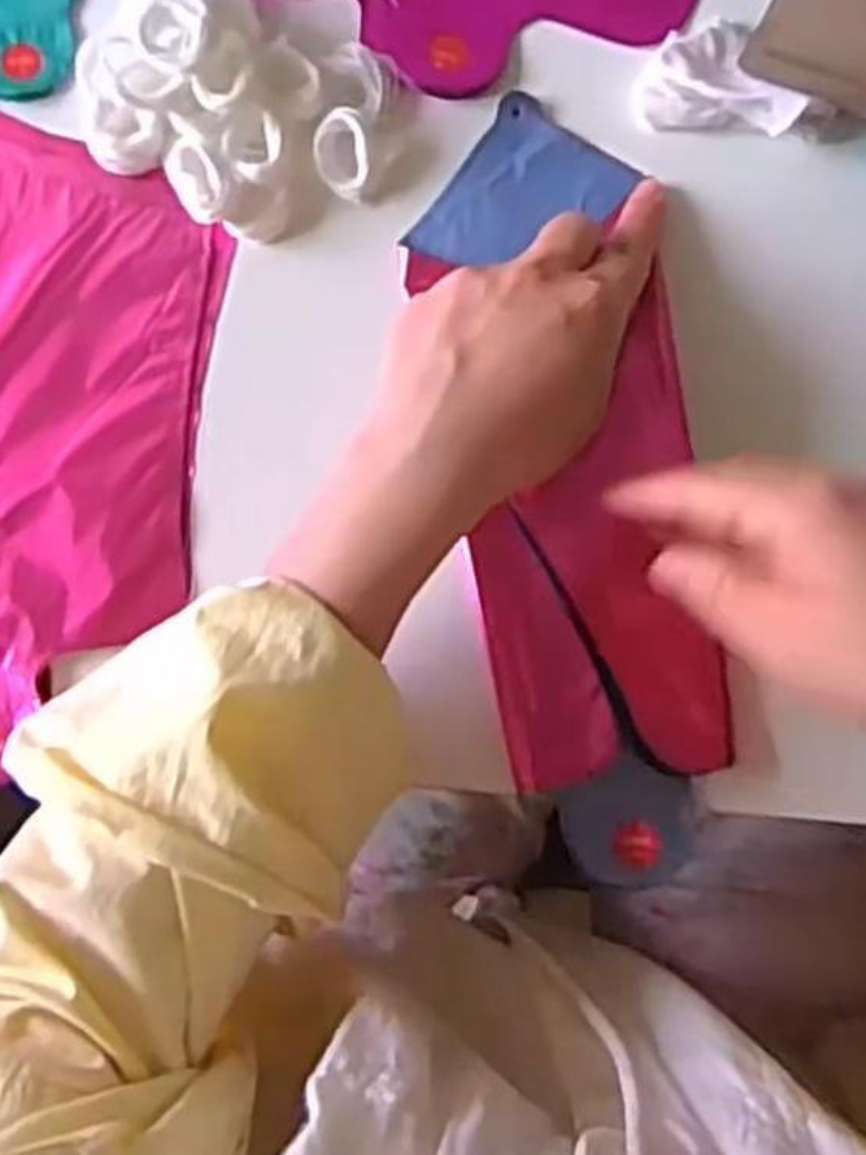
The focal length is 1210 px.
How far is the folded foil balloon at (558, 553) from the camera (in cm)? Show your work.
Edge pixels: (496, 111), (665, 883)
Real size: about 27.7 cm
Size in the image = sqrt((665 - 496)^2 + (883 - 111)^2) = 790 px
Depth = focal length * real size / size in the image = 1210 * 27.7 / 790 = 42.4 cm
